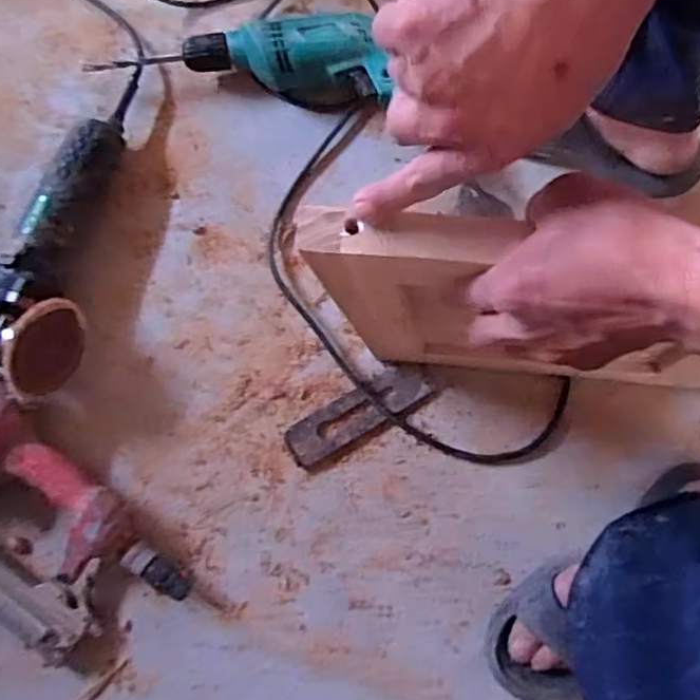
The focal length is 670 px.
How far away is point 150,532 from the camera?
69.3cm

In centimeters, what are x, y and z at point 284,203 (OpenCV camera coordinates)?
(-6.6, -16.4, 74.5)

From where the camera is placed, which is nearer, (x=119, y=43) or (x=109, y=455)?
(x=109, y=455)

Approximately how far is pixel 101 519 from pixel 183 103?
448 millimetres

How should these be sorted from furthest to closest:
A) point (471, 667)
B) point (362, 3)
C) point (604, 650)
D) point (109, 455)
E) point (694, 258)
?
point (362, 3)
point (109, 455)
point (471, 667)
point (604, 650)
point (694, 258)

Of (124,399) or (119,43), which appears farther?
(119,43)

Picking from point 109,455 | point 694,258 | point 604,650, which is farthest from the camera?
point 109,455

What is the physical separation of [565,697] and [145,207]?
2.102 feet

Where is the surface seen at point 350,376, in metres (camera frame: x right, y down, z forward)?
(0.005, 0.023, 0.696)

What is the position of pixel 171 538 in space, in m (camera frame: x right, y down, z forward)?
(-0.160, 0.173, 0.692)

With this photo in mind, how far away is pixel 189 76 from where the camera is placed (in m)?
0.78

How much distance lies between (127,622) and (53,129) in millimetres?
526

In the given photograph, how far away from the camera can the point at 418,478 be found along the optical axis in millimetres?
673

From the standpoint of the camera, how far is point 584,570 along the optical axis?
554mm

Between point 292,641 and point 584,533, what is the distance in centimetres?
28.9

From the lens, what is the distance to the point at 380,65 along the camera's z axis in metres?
0.70

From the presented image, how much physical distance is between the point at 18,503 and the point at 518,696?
48.9 cm

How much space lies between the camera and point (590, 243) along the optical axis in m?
0.30

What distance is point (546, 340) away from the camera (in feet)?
1.10

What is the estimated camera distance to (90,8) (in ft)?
2.67

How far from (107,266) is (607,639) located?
59.3 centimetres

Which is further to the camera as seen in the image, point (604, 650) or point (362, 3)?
point (362, 3)

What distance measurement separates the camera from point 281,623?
66.8 cm
